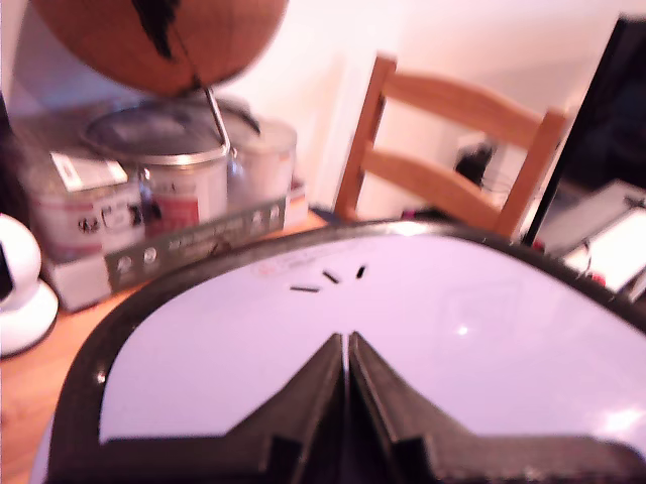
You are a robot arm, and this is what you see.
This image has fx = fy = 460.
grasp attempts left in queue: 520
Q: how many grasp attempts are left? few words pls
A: 520 grasp attempts left
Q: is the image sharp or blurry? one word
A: Blurry
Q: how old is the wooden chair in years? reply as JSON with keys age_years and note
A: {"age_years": null, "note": "can't tell the chair's age from a photo"}
Q: Would you say the wooden chair at <454, 152> lies more than 76 cm from where the camera is? Return a boolean.
A: true
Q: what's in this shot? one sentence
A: A dark gripper points over a pale, dark-rimmed surface with a few small dark pieces on it, with cans in a cardboard tray, a brown globe-like ball and a wooden chair behind.
